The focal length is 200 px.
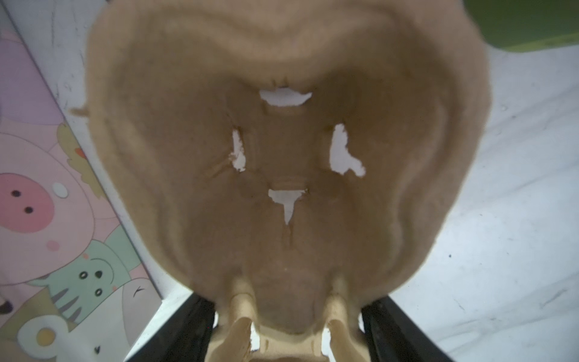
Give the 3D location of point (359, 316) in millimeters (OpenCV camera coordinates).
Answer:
(28, 50, 78)

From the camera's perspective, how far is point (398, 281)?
0.218 feet

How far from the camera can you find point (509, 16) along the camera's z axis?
8.2 centimetres

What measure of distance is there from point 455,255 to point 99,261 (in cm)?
23.1

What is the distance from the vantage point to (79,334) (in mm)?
105

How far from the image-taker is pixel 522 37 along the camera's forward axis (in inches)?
3.34

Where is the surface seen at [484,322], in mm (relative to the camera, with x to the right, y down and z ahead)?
(154, 105, 157)

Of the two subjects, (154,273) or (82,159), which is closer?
(82,159)

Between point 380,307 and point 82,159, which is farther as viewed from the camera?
point 82,159

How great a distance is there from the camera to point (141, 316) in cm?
13.9

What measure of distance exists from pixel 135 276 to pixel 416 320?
8.32 inches

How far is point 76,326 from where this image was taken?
0.10m

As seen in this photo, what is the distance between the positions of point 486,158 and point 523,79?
0.04m

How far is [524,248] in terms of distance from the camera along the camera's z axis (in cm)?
14.0

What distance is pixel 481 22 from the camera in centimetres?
9.3

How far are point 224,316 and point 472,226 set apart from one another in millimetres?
162

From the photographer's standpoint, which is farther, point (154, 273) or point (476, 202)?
point (154, 273)

